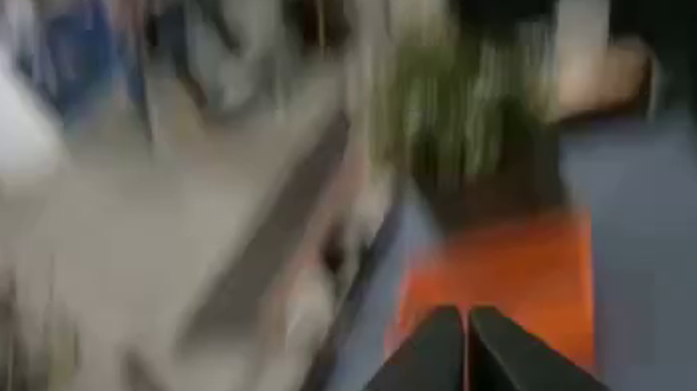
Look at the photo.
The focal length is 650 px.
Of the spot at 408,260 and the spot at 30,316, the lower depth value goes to the spot at 408,260.
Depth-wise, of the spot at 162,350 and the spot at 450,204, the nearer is the spot at 450,204.
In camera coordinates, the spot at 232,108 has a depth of 4.1 m.
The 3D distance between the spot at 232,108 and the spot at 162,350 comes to 2.1 m.
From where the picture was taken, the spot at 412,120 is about 0.5 m away.
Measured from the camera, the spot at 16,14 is 4.0 m away.
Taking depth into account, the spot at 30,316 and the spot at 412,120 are 3.1 m apart.
